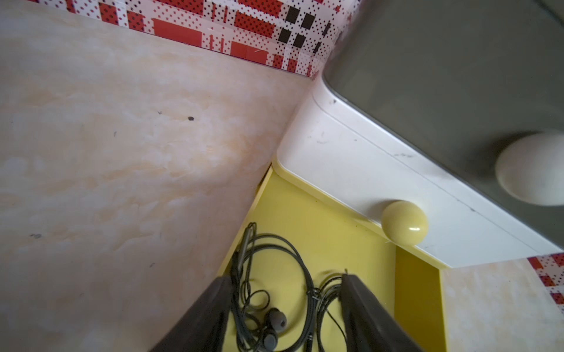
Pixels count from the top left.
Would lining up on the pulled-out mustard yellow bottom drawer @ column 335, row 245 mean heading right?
yes
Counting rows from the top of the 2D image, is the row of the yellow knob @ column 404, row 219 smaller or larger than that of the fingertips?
smaller
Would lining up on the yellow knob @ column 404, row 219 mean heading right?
yes
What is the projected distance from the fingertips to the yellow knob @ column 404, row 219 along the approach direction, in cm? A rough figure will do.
4 centimeters
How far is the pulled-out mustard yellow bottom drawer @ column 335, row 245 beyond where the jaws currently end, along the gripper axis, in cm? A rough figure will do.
10 centimeters
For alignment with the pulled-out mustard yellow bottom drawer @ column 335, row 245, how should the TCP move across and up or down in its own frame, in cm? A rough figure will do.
right: 6 centimeters, down: 8 centimeters
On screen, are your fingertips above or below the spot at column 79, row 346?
above
